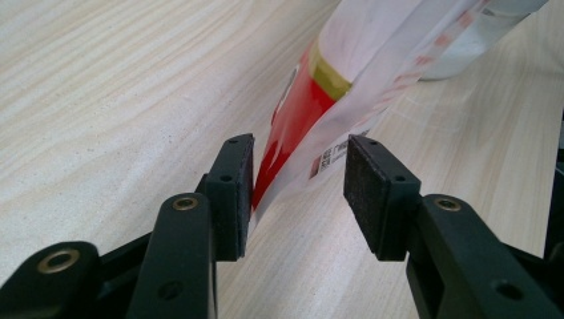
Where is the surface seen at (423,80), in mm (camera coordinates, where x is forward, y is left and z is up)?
(233, -115, 64)

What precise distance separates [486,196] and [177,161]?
203mm

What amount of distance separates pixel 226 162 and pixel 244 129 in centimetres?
8.6

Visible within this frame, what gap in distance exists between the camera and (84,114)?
0.497ft

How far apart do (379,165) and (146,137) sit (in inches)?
4.87

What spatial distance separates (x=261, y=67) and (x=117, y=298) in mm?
164

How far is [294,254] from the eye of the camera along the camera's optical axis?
0.488 feet

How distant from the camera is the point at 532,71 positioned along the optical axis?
0.282 metres

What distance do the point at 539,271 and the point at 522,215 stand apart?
0.173 meters

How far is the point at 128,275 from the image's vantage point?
65 millimetres

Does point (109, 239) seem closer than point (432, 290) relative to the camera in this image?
No

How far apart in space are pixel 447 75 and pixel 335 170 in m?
0.140

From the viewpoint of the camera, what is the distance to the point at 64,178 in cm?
13.6

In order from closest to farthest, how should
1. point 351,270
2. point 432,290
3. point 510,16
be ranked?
1. point 432,290
2. point 351,270
3. point 510,16

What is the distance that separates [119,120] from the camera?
0.155 metres

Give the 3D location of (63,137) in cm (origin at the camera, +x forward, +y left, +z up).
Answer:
(14.4, 11.0, 1.1)

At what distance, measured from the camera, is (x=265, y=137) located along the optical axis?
0.174 metres

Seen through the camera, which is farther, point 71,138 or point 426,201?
point 71,138

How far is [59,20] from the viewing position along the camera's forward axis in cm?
17.1

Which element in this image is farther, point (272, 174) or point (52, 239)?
point (52, 239)

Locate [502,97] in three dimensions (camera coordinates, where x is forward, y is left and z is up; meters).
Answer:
(0.251, -0.193, 0.054)

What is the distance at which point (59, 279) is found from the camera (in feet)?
0.172

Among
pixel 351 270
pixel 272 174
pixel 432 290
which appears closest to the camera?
pixel 432 290
